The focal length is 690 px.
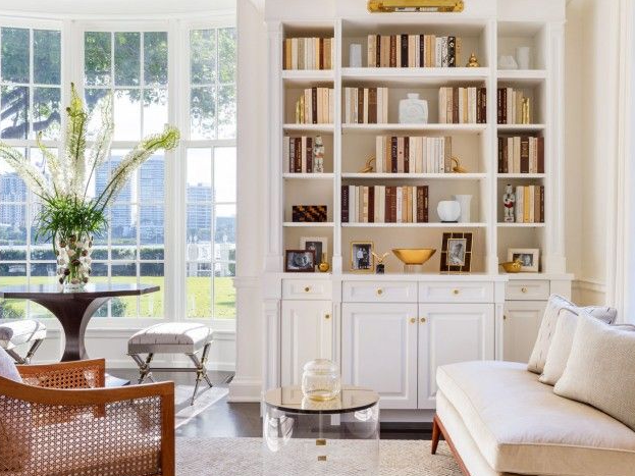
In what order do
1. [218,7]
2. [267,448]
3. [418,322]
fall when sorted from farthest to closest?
[218,7], [418,322], [267,448]

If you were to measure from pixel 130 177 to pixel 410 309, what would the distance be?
3022 mm

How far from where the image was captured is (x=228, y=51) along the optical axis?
6026 mm

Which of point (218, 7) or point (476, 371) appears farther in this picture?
point (218, 7)

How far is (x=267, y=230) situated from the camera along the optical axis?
4693 millimetres

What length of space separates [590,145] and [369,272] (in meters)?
1.73

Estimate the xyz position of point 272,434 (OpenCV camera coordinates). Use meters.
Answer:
(-0.20, 0.89, 3.14)

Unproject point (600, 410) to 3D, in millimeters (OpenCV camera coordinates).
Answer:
(1090, 662, 2645)

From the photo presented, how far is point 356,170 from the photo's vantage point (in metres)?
5.02

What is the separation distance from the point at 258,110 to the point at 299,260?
44.3 inches

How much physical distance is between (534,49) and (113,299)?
4048 millimetres

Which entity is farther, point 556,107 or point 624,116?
point 556,107

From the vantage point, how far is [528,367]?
3.46 m

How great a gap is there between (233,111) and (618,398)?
14.0ft

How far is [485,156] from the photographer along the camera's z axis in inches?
185

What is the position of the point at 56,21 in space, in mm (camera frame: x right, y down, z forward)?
(-2306, -1910, 6135)

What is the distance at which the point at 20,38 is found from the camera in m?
6.12

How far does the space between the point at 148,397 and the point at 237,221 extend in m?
2.77

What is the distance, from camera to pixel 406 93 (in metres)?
5.00

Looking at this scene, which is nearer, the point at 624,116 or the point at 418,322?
the point at 624,116

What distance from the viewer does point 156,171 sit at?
6137 millimetres

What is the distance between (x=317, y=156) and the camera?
4774 millimetres

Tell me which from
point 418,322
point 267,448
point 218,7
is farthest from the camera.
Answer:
point 218,7
